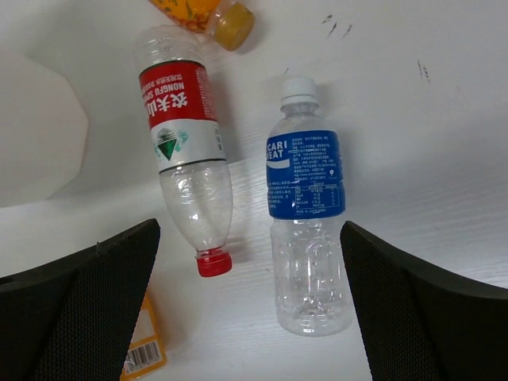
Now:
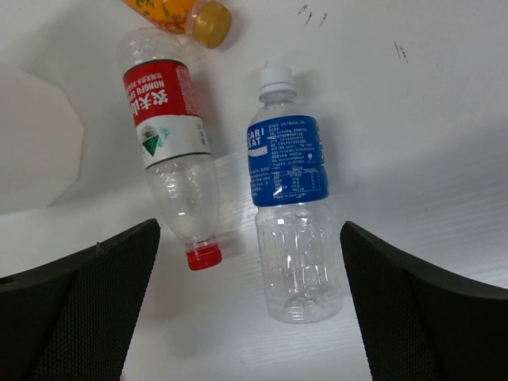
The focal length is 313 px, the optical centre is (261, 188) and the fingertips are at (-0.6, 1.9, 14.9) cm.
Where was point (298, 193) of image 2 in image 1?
[318, 208]
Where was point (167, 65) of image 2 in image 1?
[187, 66]
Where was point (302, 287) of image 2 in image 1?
[314, 300]
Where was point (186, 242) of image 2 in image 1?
[198, 248]
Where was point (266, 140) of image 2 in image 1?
[288, 154]
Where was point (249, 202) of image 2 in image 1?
[262, 210]
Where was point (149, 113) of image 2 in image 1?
[167, 115]
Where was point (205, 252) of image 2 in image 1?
[216, 259]
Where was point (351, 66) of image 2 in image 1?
[372, 81]
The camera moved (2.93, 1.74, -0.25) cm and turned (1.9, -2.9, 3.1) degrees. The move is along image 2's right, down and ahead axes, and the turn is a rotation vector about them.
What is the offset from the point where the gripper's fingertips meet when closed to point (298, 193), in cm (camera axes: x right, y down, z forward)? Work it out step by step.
In image 1: (318, 208)
Lens distortion: small
With the camera's turn undone = (318, 208) rotated by (-1.9, 2.9, -3.1) degrees = (336, 215)
Parallax in x = 336 − 298 = 38 px
Pixels from centre = 336 − 261 = 75 px
Depth = (focal length × move right − pixels from centre × move ahead) / parallax = (313 × 2.93 − 75 × (-0.25)) / 38 = (917.09 − (-18.75)) / 38 = 935.84 / 38 = 24.6 cm
Right of the camera = (x − centre x) × depth / focal length = (298 − 261) × 24.6 / 313 = 2.9 cm
Down from the camera = (y − centre y) × depth / focal length = (193 − 188) × 24.6 / 313 = 0.4 cm
From the fingertips = (right, down, depth) − fingertips = (2.9, 0.4, 24.6) − (-0.6, 1.9, 14.9) = (3.5, -1.5, 9.7) cm
Would closing now pinch that exact spot? no
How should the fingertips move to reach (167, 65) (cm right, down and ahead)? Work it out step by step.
In image 1: (187, 66)
Lens distortion: small
With the camera's turn undone = (187, 66) rotated by (-1.9, 2.9, -3.1) degrees = (198, 83)
Parallax in x = 198 − 167 = 31 px
Pixels from centre = 198 − 261 = -63 px
Depth = (focal length × move right − pixels from centre × move ahead) / parallax = (313 × 2.93 − (-63) × (-0.25)) / 31 = (917.09 − 15.75) / 31 = 901.34 / 31 = 29.1 cm
Right of the camera = (x − centre x) × depth / focal length = (167 − 261) × 29.1 / 313 = -8.7 cm
Down from the camera = (y − centre y) × depth / focal length = (65 − 188) × 29.1 / 313 = -11.4 cm
From the fingertips = (right, down, depth) − fingertips = (-8.7, -11.4, 29.1) − (-0.6, 1.9, 14.9) = (-8.1, -13.3, 14.2) cm
Would closing now pinch that exact spot? no
